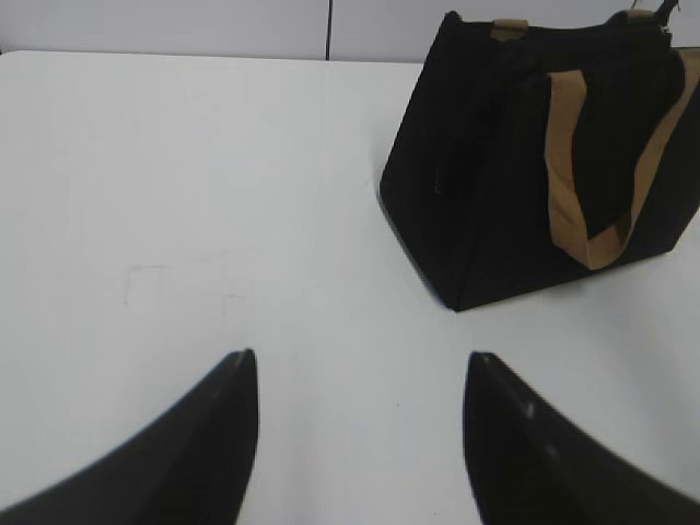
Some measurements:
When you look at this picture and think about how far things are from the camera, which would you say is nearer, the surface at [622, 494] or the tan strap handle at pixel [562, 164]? the surface at [622, 494]
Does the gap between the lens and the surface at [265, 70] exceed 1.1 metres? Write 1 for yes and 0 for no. 0
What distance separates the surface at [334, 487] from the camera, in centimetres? 33.9 centimetres
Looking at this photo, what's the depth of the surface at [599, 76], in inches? 12.5 inches
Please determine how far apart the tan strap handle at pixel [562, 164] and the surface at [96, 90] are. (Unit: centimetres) 52.4 centimetres
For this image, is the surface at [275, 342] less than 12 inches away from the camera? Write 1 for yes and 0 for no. 0
